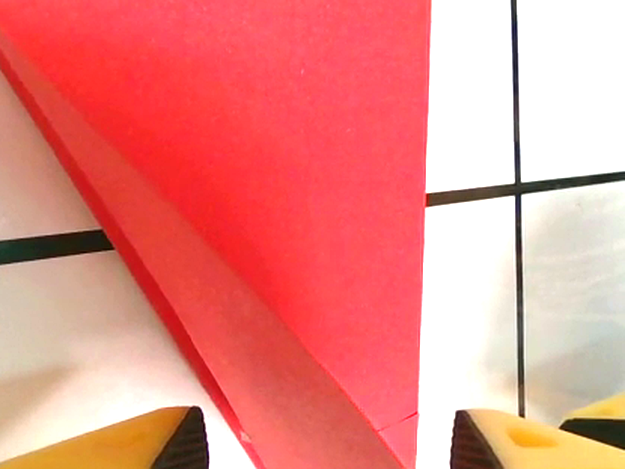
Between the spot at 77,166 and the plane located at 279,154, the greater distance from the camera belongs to the plane located at 279,154.
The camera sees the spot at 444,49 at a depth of 0.165 m.
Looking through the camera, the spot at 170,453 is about 0.077 m away.
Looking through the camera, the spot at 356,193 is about 0.142 m away.
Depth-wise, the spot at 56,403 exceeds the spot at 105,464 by 0.032 m.
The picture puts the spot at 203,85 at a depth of 0.114 m.
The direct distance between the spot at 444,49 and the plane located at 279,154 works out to 0.069 m.
